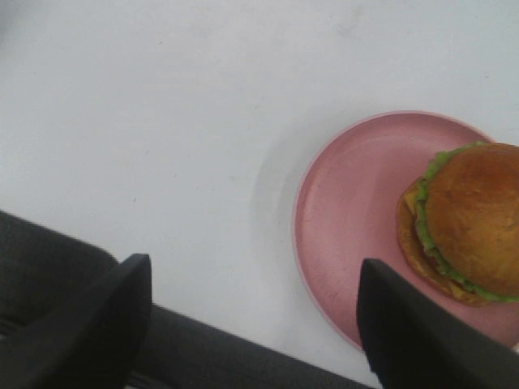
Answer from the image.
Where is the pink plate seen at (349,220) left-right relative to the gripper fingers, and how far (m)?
0.078 metres to the right
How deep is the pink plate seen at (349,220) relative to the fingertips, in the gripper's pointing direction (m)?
about 0.197 metres
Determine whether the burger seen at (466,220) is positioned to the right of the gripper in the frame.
yes
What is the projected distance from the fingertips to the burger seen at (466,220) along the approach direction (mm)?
about 128 millimetres
